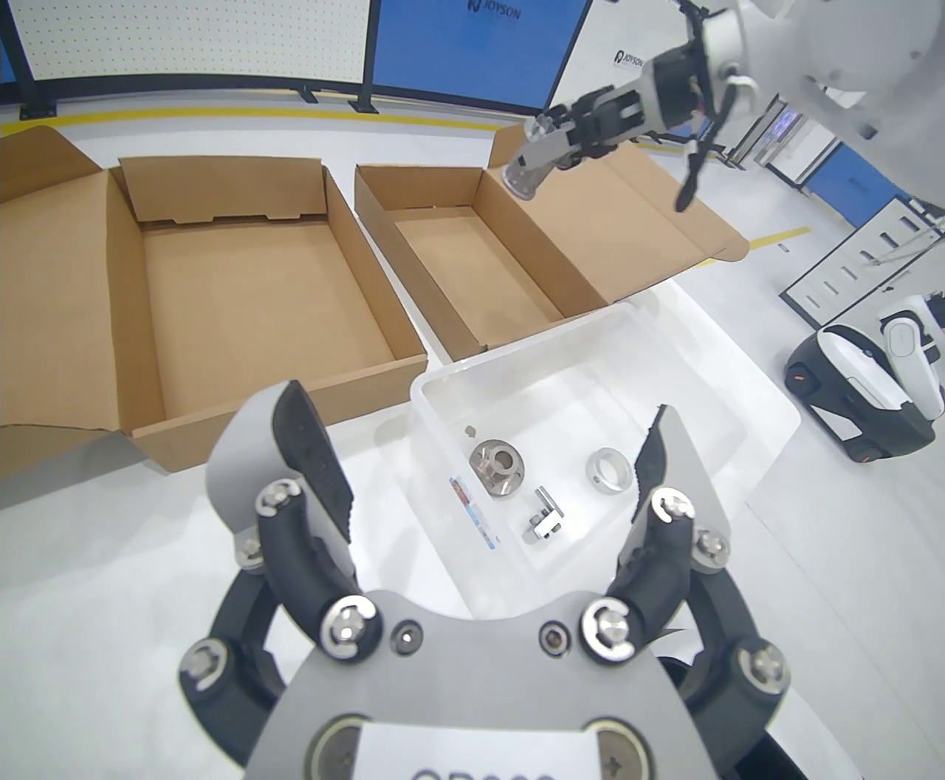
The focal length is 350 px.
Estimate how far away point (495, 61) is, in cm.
173.5
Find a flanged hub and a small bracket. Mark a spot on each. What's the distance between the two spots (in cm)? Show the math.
Flanged hub: at (497, 465), depth ≈ 35.1 cm
Small bracket: at (543, 517), depth ≈ 33.7 cm
Offset across the image ≈ 6.3 cm
Depth offset = 35.1 - 33.7 = 1.4 cm
Total distance = √(offset across the image² + depth offset²) = √(6.3² + 1.4²) = 6.5 cm
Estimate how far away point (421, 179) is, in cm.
50.1
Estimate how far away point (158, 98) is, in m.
1.18
